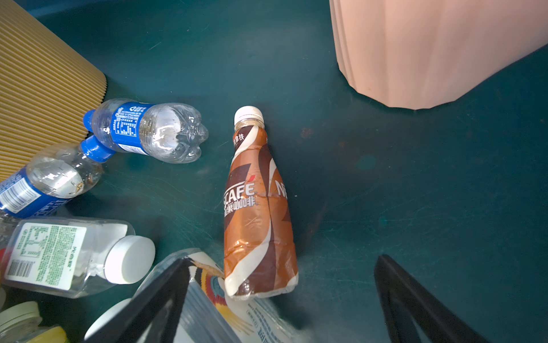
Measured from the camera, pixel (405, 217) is 175 millimetres away.
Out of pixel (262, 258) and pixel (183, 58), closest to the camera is pixel (262, 258).
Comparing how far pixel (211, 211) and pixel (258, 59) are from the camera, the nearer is pixel (211, 211).
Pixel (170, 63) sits 294 millimetres from the camera.
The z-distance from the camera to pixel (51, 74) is 241 millimetres.
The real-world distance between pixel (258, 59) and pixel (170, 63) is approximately 147 millimetres.
